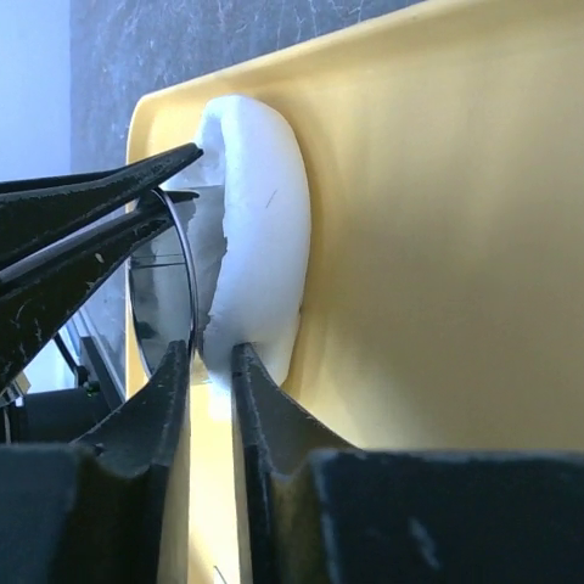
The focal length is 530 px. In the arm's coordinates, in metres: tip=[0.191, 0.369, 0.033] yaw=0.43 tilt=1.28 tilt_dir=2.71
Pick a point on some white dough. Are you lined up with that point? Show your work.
White dough: at (250, 254)
Going straight down, the gripper lands at: (299, 345)
Error right in the picture: about 0.016 m, after correcting for the viewing angle (in raw pixels, the point is left of the landing spot)
Error up in the picture: about 0.027 m
Picture right, in the arm's axes = (cos(yaw), sin(yaw)) = (cos(0.43), sin(0.43)) = (0.909, 0.417)
Picture up, in the arm's axes = (-sin(yaw), cos(yaw)) = (-0.417, 0.909)
Move = error right * picture right + error up * picture up = 0.016 * (0.909, 0.417) + 0.027 * (-0.417, 0.909) = (0.003, 0.031) m
New position = tip + move = (0.191, 0.369) + (0.003, 0.031) = (0.194, 0.400) m
Length of the move = sqrt(0.003^2 + 0.031^2) = 0.031 m
Lined up (within 0.02 m)? 0.031 >= 0.02, so no
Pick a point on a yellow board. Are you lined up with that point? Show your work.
Yellow board: at (514, 124)
Going straight down, the gripper lands at: (299, 345)
Error right in the picture: about 0.071 m
Error up in the picture: about 0.050 m
Picture right, in the arm's axes = (cos(yaw), sin(yaw)) = (cos(0.43), sin(0.43)) = (0.909, 0.417)
Picture up, in the arm's axes = (-sin(yaw), cos(yaw)) = (-0.417, 0.909)
Move = error right * picture right + error up * picture up = 0.071 * (0.909, 0.417) + 0.050 * (-0.417, 0.909) = (0.044, 0.075) m
New position = tip + move = (0.191, 0.369) + (0.044, 0.075) = (0.235, 0.444) m
Length of the move = sqrt(0.044^2 + 0.075^2) = 0.087 m
Lined up (within 0.02 m)? 0.087 >= 0.02, so no
